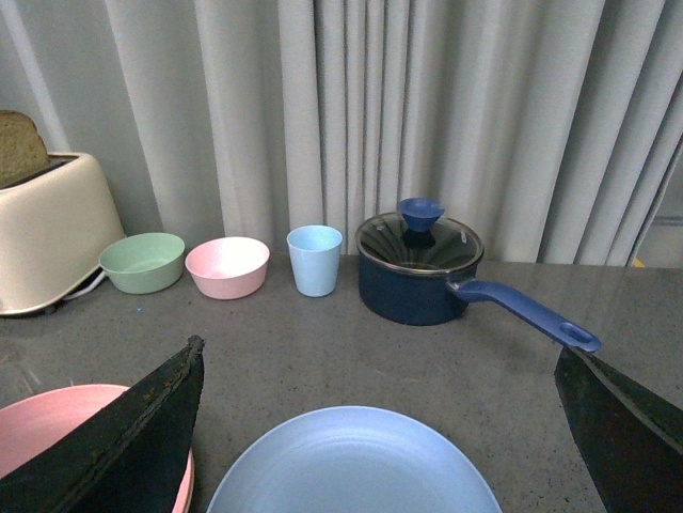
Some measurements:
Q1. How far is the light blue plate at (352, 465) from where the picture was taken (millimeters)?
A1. 370 millimeters.

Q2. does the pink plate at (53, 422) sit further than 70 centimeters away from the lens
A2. No.

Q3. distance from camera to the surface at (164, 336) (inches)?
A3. 20.9 inches.

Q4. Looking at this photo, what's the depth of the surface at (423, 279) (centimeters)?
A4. 50.8 centimeters.

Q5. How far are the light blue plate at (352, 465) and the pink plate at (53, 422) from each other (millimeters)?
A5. 278 millimeters.

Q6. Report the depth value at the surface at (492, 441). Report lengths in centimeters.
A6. 40.1 centimeters.

